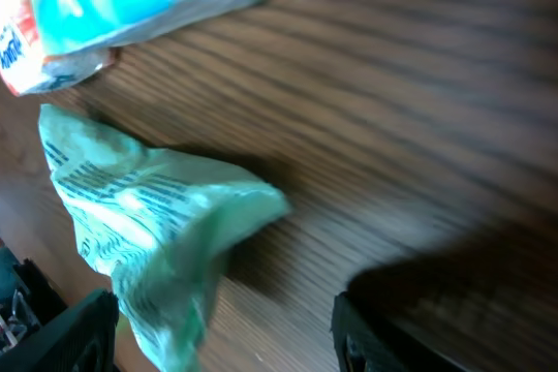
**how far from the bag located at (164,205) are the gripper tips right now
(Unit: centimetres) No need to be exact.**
3 centimetres

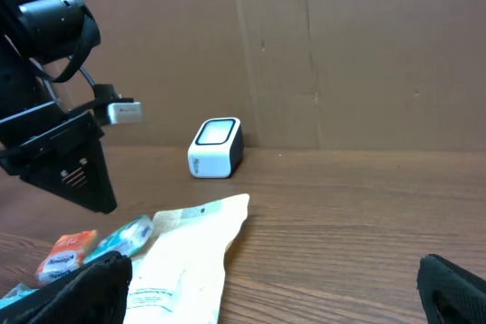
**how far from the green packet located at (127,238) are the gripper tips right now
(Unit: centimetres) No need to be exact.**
35 centimetres

